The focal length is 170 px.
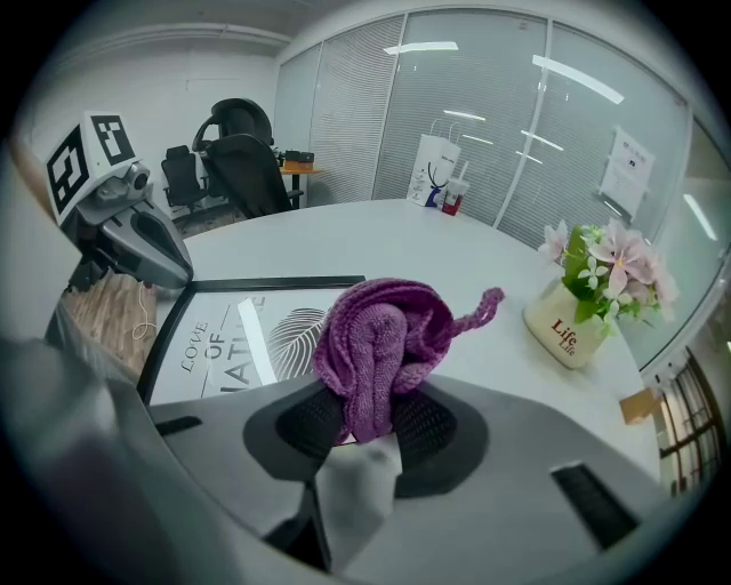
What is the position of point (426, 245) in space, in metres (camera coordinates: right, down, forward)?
(0.120, -0.086, 0.337)

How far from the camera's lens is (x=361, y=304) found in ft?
0.260

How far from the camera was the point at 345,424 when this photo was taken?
3.25 inches

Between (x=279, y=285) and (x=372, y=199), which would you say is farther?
(x=372, y=199)

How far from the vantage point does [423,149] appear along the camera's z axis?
0.563 m

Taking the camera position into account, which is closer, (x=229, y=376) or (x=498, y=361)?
(x=229, y=376)

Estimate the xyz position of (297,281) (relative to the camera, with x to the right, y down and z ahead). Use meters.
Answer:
(-0.076, -0.006, 0.178)

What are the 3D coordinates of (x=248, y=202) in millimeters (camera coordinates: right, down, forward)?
(-498, -352, 593)

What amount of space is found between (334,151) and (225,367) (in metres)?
2.232

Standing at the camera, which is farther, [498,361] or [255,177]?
[255,177]

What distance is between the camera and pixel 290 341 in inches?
5.01

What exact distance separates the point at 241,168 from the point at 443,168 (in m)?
0.718

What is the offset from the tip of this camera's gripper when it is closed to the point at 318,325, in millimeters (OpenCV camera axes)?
(-36, -20, 38)

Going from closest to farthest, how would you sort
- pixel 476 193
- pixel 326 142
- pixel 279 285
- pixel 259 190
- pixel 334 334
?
pixel 334 334
pixel 279 285
pixel 259 190
pixel 476 193
pixel 326 142

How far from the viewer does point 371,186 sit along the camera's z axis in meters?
1.579

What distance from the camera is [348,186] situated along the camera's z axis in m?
1.739

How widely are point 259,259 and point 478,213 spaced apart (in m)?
1.406

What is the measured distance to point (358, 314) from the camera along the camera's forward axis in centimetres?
7.9

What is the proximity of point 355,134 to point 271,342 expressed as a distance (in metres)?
2.040

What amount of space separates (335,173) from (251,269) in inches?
80.60

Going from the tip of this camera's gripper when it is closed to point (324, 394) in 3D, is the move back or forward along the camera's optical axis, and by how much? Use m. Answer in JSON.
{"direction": "back", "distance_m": 0.035}

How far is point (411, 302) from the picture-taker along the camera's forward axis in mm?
86

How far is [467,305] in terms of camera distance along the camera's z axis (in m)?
0.208

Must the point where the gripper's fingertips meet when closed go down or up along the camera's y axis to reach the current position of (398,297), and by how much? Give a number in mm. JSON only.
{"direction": "up", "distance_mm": 48}

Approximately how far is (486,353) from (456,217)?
0.644 m

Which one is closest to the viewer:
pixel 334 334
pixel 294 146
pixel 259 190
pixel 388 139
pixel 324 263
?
pixel 334 334

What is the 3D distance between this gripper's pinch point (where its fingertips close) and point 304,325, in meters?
0.062
